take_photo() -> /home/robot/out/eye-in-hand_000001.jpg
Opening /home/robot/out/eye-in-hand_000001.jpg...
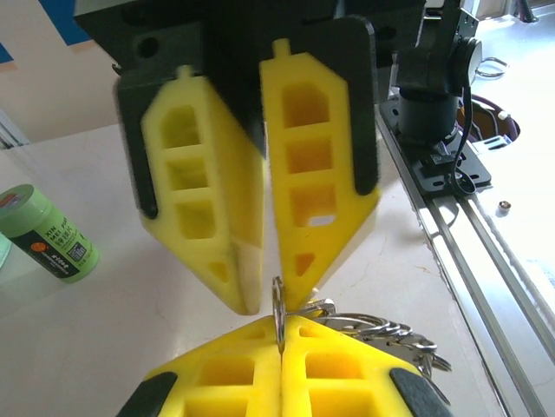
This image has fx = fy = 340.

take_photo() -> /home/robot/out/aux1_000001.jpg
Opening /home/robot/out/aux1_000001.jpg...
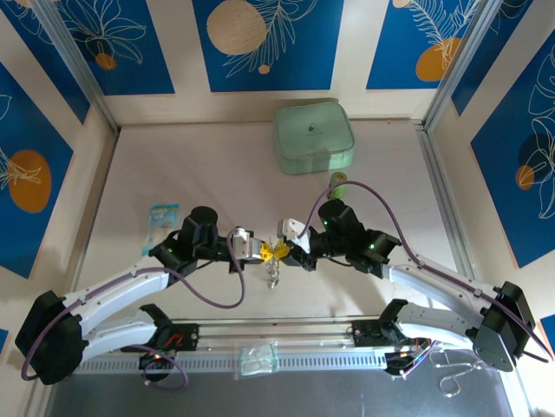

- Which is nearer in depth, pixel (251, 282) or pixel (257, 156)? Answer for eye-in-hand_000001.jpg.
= pixel (251, 282)
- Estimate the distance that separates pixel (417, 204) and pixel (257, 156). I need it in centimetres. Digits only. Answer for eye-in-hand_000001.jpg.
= 26.9
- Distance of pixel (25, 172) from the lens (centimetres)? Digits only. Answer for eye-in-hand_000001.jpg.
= 58.5
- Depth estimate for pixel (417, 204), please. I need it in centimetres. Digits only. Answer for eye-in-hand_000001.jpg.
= 34.7
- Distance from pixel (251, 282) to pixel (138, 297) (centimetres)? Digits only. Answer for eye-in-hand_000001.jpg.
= 29.0
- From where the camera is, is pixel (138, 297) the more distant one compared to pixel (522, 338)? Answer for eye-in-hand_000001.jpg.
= yep
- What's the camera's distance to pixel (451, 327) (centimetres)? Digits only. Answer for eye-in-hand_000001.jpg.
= 25.8
